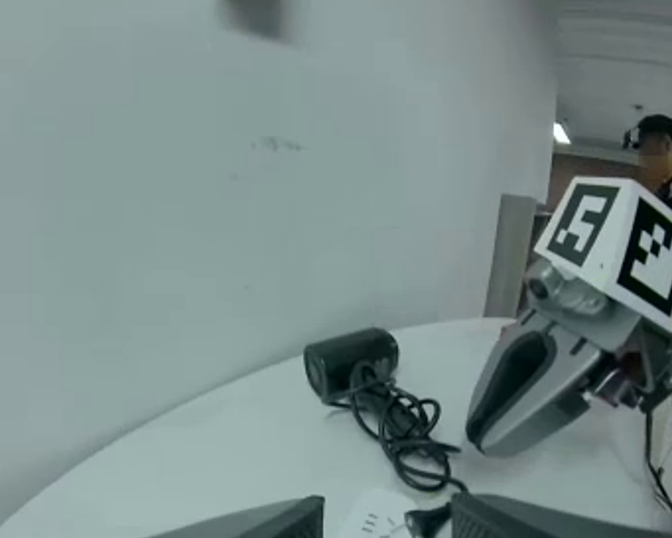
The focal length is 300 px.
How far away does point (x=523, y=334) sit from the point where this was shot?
Around 197 millimeters.

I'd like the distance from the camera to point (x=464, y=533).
Around 64 millimeters.

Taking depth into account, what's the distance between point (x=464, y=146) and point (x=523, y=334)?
Around 745 millimeters.

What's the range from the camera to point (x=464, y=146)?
Around 794 millimeters.

